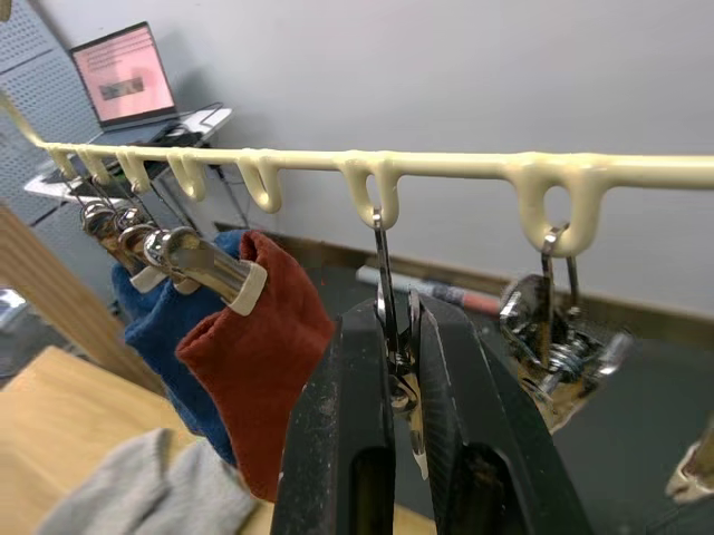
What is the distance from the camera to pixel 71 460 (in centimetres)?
44.9

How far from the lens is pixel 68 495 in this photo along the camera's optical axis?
0.407m

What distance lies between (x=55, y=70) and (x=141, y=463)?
4.173 feet

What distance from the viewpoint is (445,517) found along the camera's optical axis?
69 mm

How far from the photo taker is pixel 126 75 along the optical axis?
3.639ft

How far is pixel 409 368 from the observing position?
0.099 metres

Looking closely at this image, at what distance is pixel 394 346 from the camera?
96 millimetres

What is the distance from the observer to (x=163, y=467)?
0.408m

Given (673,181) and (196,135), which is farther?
(196,135)

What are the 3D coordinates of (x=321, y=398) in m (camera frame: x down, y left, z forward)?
(0.021, 0.006, 0.068)

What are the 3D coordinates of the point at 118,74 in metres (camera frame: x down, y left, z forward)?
(-0.494, 0.620, 1.119)

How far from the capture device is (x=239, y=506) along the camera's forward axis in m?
0.359

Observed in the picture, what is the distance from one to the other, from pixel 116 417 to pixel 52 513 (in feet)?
0.324

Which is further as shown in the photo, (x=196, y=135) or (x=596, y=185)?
(x=196, y=135)

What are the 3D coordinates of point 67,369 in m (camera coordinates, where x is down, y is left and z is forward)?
(0.135, 0.371, 0.552)

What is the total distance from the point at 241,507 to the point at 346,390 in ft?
1.167

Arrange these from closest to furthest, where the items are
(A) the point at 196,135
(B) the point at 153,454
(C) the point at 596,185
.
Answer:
1. (C) the point at 596,185
2. (B) the point at 153,454
3. (A) the point at 196,135

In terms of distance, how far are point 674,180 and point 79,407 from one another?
0.591m

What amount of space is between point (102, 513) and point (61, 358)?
0.266m

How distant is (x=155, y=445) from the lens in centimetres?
42.4

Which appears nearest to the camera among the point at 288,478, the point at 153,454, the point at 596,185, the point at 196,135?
the point at 288,478

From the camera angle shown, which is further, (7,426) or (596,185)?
(7,426)
